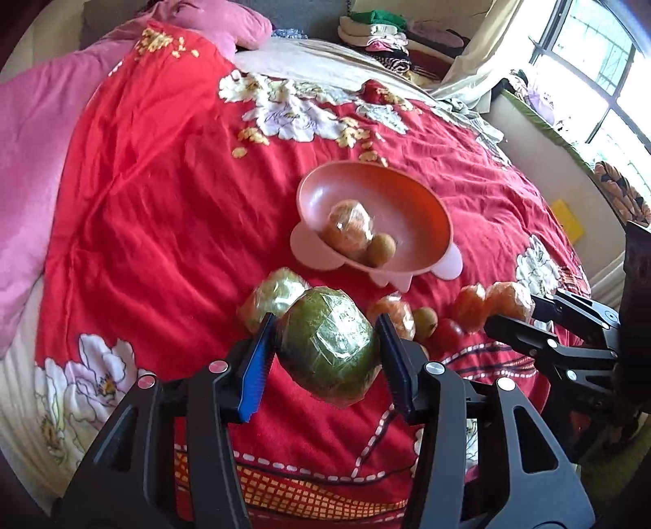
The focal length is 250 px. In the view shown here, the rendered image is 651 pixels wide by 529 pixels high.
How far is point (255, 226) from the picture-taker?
199 mm

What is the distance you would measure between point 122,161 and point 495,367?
43.0 centimetres

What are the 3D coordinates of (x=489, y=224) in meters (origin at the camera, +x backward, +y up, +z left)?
(-0.290, 0.050, -0.226)

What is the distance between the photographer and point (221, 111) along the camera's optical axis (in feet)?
0.988

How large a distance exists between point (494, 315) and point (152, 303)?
22.5 centimetres

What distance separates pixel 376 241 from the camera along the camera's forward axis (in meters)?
0.209

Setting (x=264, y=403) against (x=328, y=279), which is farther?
(x=328, y=279)

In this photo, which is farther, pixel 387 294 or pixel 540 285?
pixel 540 285

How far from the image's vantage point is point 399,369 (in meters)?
0.079

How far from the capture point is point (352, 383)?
0.300ft

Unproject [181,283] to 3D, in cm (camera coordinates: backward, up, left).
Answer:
(-15.8, -1.6, 10.3)

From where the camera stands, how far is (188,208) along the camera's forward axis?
0.195 m

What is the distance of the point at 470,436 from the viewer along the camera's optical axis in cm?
14.1

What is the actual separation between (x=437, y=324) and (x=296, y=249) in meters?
0.131

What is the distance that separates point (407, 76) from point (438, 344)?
1.746 m

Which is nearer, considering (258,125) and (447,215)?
(447,215)

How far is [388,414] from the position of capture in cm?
14.8

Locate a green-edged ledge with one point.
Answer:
(541, 121)
